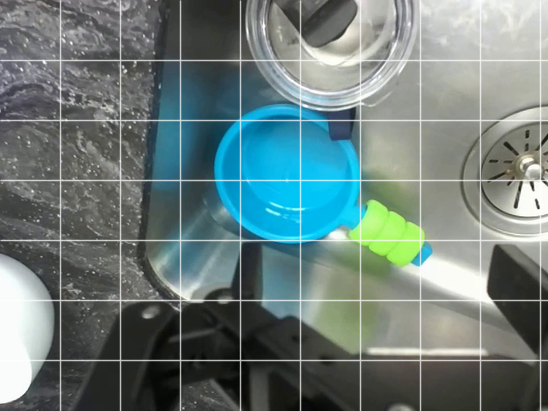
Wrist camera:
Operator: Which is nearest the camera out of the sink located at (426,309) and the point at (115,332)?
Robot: The point at (115,332).
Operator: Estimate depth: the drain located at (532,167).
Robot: Roughly 33.7 cm.
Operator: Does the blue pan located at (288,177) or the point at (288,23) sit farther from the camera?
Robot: The blue pan located at (288,177).
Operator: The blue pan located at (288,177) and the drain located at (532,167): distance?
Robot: Roughly 20.6 cm.
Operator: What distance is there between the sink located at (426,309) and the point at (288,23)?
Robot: Roughly 28.9 cm.
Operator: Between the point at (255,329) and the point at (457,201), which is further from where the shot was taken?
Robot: The point at (457,201).
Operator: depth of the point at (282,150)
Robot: Roughly 37.0 cm.
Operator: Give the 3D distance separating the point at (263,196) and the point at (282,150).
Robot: Roughly 4.8 cm.
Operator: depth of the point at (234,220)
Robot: Roughly 37.9 cm.
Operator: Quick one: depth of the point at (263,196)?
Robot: Roughly 38.8 cm.
